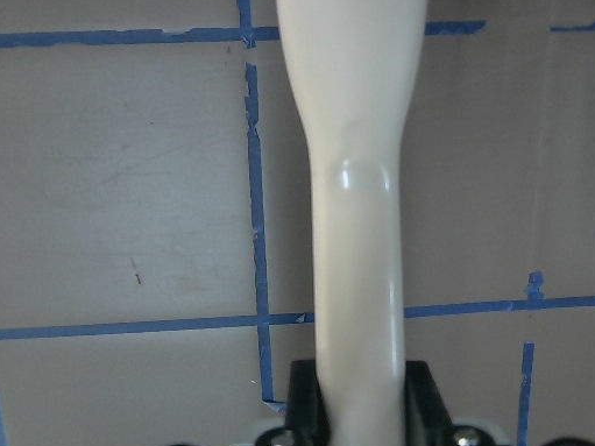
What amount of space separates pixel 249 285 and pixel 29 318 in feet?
0.604

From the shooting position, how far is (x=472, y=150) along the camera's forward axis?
0.436 metres

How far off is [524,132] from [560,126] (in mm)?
30

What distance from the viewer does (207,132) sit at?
0.427 meters

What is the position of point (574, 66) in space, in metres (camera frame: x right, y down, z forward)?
(0.219, -0.123, 0.418)

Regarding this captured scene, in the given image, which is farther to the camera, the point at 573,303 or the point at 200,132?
the point at 573,303

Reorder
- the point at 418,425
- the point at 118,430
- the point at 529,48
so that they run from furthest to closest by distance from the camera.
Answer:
the point at 118,430 > the point at 529,48 > the point at 418,425

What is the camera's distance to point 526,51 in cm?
41.4

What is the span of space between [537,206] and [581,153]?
5.6cm

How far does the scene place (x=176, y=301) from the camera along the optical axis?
1.533 feet

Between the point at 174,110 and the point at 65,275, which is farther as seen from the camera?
the point at 65,275

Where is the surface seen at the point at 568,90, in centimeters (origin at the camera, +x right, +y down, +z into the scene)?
(21.6, -10.6, 42.2)

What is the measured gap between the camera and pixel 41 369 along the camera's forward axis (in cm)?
47.9

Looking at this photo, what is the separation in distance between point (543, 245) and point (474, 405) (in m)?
0.163

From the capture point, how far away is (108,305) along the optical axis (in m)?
0.466

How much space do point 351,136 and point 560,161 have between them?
14.21 inches

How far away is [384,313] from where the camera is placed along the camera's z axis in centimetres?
14.2

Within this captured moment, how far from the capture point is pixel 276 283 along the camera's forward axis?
0.465 meters

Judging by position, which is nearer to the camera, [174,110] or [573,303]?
[174,110]

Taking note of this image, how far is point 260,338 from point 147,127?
20.0 centimetres

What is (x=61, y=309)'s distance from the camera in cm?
46.6

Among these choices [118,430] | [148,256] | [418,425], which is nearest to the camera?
[418,425]

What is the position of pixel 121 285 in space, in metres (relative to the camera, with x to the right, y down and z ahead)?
(-0.145, 0.052, 0.461)
